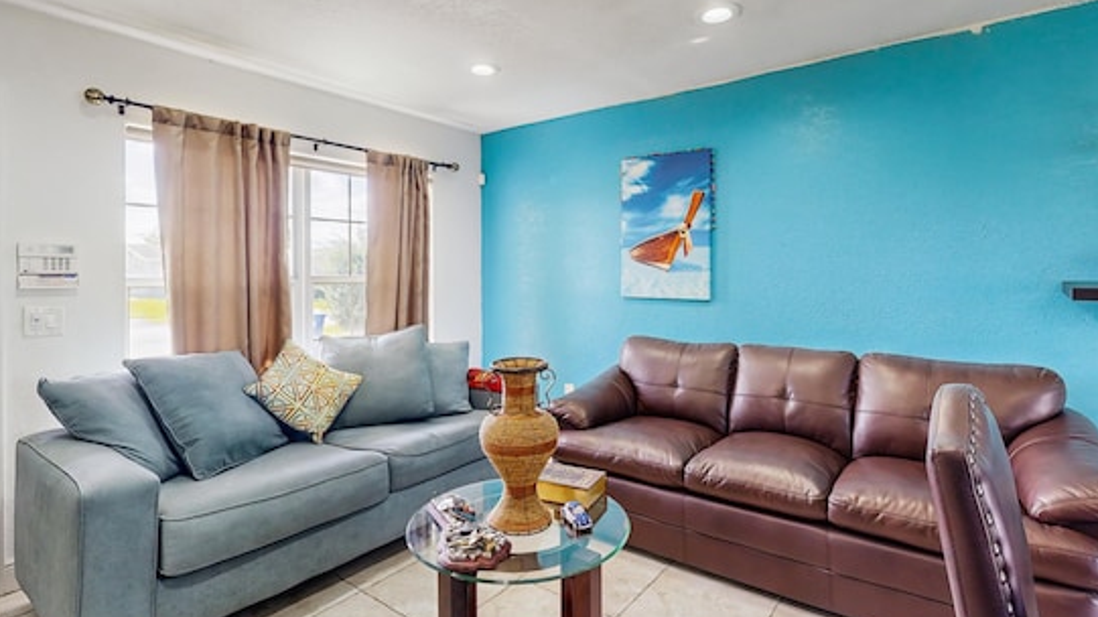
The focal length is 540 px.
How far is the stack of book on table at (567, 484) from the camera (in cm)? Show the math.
Opposite edges: (538, 478), (606, 494)
True size ≈ 23.2 cm
Apparent size = √((606 − 538)² + (494 − 478)²) = 70 px
Distance from the camera = focal length × true size ÷ apparent size = 540 × 23.2 ÷ 70 = 179.0 cm
